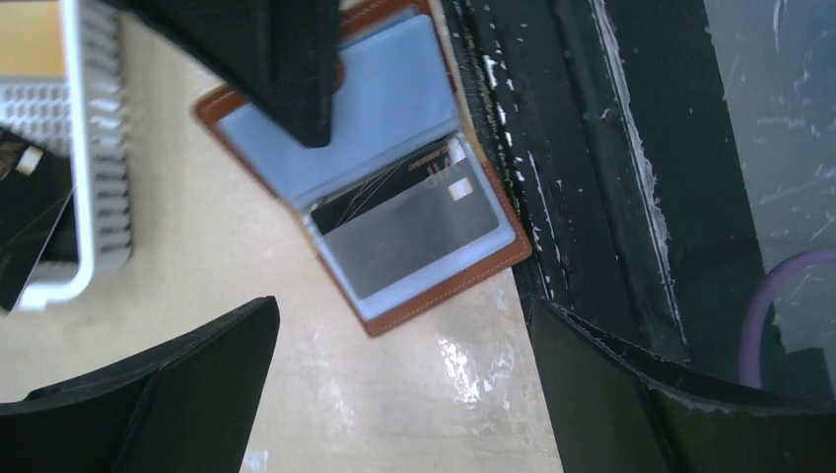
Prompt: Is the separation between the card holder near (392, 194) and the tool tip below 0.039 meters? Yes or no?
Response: no

